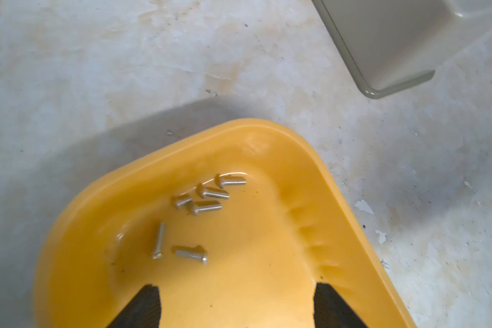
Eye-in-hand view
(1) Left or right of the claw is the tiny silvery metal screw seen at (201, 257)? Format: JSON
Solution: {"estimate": "left"}
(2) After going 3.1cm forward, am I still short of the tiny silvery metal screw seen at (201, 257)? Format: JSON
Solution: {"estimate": true}
